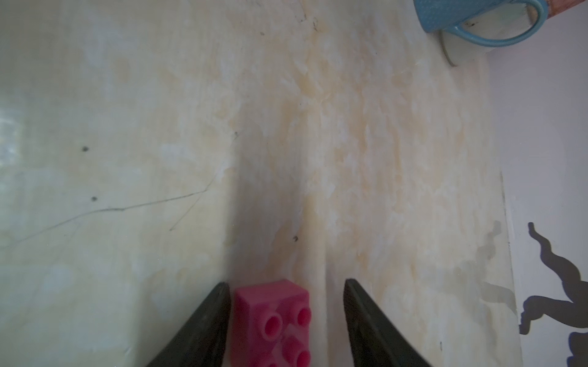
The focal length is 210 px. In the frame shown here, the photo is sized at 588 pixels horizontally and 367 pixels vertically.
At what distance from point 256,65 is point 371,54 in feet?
0.41

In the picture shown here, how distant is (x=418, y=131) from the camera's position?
225 mm

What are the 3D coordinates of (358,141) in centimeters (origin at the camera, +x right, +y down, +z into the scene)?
(5.8, -2.7, 16.6)

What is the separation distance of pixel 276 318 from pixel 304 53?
0.15 meters

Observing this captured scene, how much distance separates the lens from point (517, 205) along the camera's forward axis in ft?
1.31

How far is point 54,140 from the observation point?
0.07 meters

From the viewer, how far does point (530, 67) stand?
1.322ft

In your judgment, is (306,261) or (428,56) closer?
(306,261)

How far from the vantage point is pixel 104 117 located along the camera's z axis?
8.1 centimetres

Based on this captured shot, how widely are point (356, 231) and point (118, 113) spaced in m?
0.15

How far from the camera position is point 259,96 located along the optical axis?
12.0cm

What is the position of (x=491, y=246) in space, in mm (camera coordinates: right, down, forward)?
(322, 102, 321)

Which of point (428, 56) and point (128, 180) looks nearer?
point (128, 180)

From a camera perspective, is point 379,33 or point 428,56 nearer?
point 379,33

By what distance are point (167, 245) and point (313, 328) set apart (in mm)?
96

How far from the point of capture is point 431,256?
21.3cm

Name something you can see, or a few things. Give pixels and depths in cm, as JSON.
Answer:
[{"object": "pink lego brick", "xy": [273, 321], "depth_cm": 8.6}]

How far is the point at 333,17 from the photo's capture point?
16.5 cm
